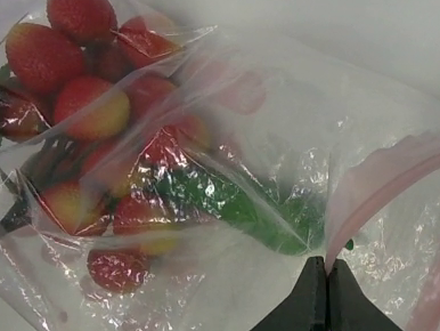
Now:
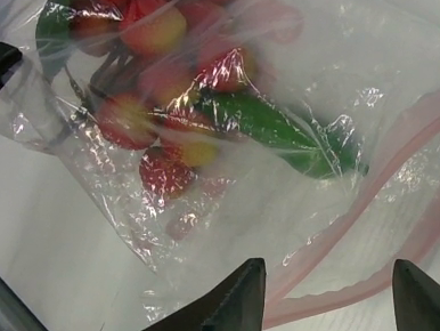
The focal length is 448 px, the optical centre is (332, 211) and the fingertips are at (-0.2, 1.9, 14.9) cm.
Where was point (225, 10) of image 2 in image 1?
[173, 84]
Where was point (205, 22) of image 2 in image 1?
[153, 98]
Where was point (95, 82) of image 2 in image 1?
[31, 171]
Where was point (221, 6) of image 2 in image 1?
[168, 80]
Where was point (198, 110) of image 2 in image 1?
[150, 194]
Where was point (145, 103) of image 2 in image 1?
[86, 190]
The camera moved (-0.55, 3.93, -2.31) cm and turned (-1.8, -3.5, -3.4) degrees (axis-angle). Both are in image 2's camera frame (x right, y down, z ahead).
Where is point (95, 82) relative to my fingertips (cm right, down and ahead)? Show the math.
Same point in image 1: (31, 171)
Lens distortion: small
Without the rotation = (31, 171) rotated by (1.8, 3.5, 3.4) degrees = (71, 142)
Disparity in y = 142 - 82 = 60 px
Pixels from centre = 142 - 211 = -69 px
Depth = (focal length * move down - pixels from centre * move ahead) / disparity = (448 * 3.93 - (-69) * (-2.31)) / 60 = (1760.64 - 159.39) / 60 = 1601.25 / 60 = 26.7 cm
Right of the camera ~ -14.3 cm
Down from the camera ~ -7.8 cm
Offset = (right, down, depth) - fingertips = (-14.3, -7.8, 26.7) - (-0.2, 1.9, 14.9) = (-14.1, -9.7, 11.8) cm
Between the fingers? no
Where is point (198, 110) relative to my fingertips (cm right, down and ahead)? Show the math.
Same point in image 1: (150, 194)
Lens distortion: small
Without the rotation = (150, 194) rotated by (1.8, 3.5, 3.4) degrees = (183, 171)
Disparity in y = 171 - 110 = 61 px
Pixels from centre = 171 - 211 = -40 px
Depth = (focal length * move down - pixels from centre * move ahead) / disparity = (448 * 3.93 - (-40) * (-2.31)) / 61 = (1760.64 - 92.4) / 61 = 1668.24 / 61 = 27.3 cm
Right of the camera = (x - centre x) * depth / focal length = (198 - 332) * 27.3 / 448 = -8.2 cm
Down from the camera = (y - centre y) * depth / focal length = (110 - 211) * 27.3 / 448 = -6.2 cm
Offset = (right, down, depth) - fingertips = (-8.2, -6.2, 27.3) - (-0.2, 1.9, 14.9) = (-8.0, -8.1, 12.4) cm
Between the fingers? no
